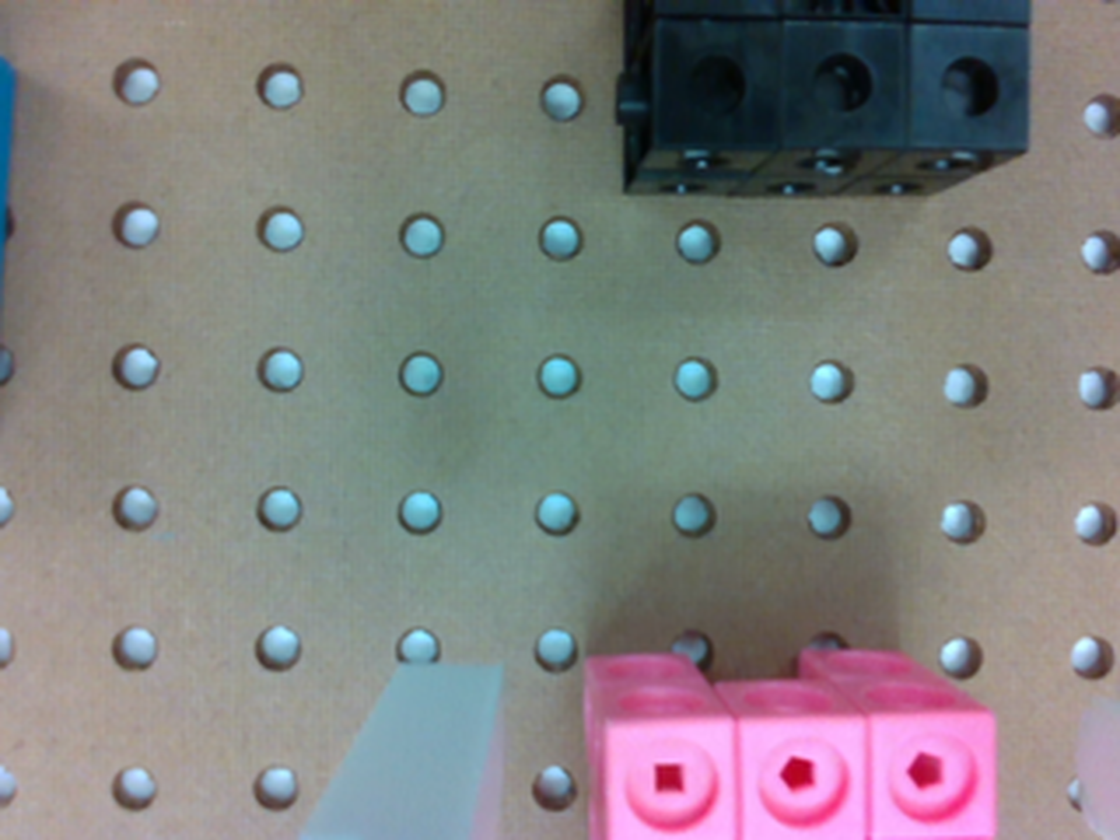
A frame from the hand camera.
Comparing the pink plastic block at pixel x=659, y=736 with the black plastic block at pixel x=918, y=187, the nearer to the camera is the pink plastic block.
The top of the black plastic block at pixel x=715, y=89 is 0.038 m above the table.
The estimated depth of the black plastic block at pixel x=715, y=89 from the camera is 0.155 m.
